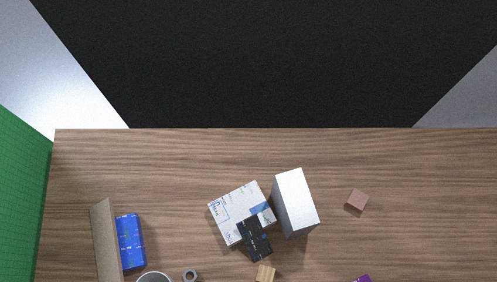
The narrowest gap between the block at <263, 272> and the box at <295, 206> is 0.06 m.
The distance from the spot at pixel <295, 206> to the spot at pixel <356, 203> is 0.19 m.
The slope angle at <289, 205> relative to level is 1 deg.
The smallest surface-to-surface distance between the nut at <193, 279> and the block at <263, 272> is 0.11 m.
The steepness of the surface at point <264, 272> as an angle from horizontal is 0 deg.
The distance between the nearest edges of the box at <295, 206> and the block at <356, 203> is 0.09 m.
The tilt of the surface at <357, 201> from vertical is 90 deg.
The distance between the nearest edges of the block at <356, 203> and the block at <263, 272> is 0.19 m.
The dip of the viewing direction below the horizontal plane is 72 deg.
